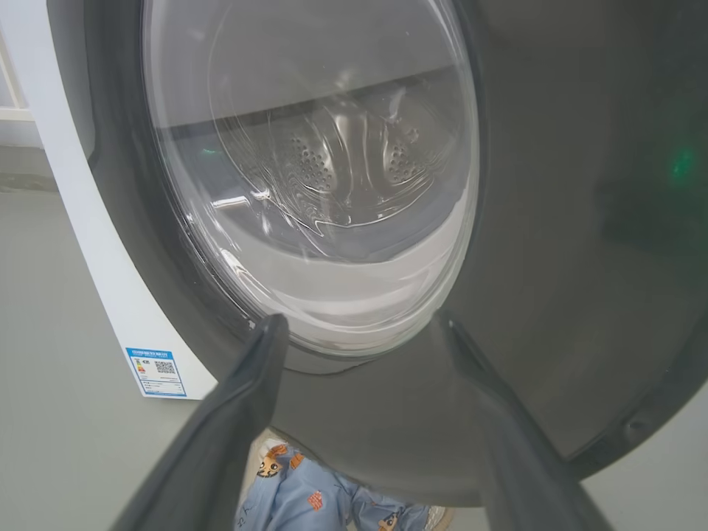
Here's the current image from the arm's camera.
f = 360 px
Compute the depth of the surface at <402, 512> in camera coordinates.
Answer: 16.9 inches
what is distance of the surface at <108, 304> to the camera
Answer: 18.9 inches
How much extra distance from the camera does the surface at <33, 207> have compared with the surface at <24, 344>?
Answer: 17.2 inches
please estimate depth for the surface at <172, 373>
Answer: 21.6 inches
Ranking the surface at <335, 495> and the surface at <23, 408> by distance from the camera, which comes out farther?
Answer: the surface at <23, 408>
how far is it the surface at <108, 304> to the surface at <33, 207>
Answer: 37.0 inches
